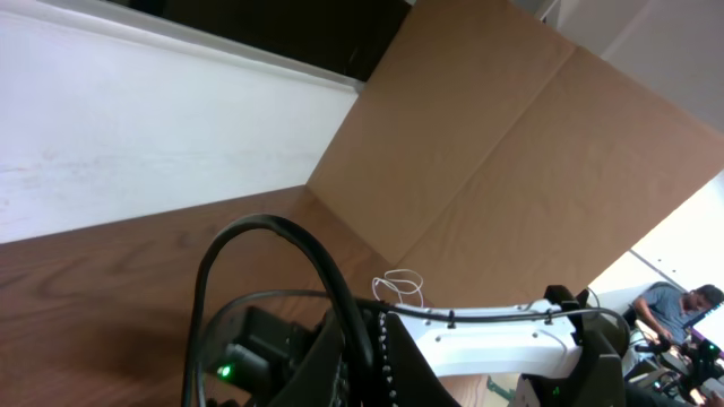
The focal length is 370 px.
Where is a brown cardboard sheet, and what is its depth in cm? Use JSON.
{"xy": [473, 58], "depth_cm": 93.8}
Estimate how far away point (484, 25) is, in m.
0.91
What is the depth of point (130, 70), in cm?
52.2
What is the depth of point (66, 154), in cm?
52.9
